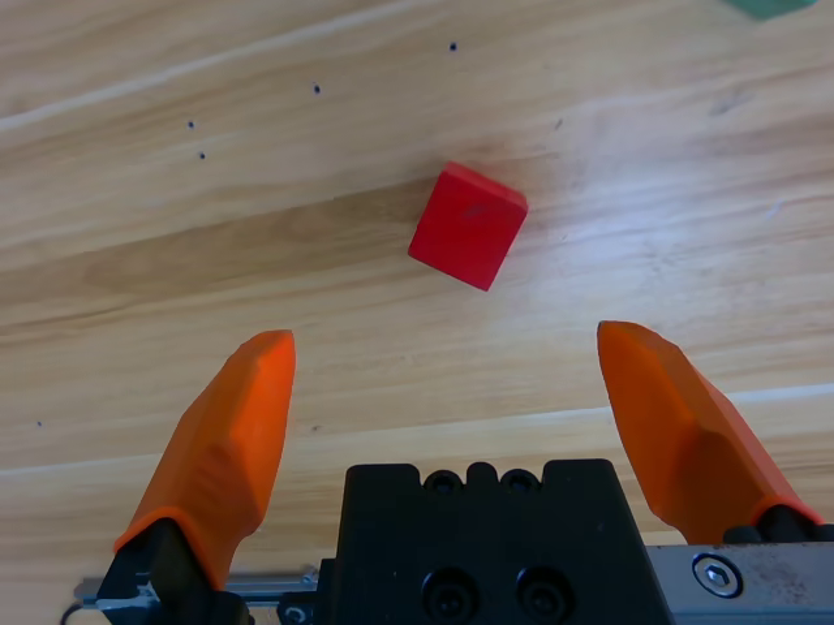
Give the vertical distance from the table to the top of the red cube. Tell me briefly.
Its top is 1.6 inches up.

